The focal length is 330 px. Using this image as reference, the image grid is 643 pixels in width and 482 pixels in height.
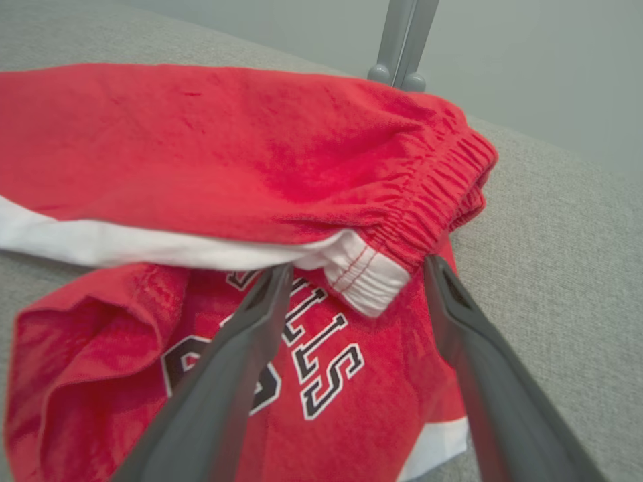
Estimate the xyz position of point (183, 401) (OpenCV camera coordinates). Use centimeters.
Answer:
(-2.6, 3.1, 6.4)

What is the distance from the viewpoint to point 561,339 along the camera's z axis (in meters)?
0.137

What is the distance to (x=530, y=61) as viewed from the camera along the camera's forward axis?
0.444 meters

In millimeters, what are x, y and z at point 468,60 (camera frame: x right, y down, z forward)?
(219, -269, 472)

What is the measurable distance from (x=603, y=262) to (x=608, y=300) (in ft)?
0.087

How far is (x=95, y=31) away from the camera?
0.869ft

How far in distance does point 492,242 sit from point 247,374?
5.56 inches

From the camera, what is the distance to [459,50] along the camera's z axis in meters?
0.465

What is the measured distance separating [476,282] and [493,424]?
99 millimetres

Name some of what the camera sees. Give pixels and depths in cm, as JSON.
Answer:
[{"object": "plain pale grey wall", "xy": [619, 80], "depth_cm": 41.9}, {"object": "thin grey metal stand", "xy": [402, 40], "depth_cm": 48.1}]

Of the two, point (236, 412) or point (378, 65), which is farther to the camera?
point (378, 65)

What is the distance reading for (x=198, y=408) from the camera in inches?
2.51

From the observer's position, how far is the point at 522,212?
18.3 centimetres

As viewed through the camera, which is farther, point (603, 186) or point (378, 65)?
point (378, 65)

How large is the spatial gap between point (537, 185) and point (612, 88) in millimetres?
405

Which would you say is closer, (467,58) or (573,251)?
(573,251)

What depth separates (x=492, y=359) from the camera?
0.069m

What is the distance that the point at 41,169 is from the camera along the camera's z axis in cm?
14.5
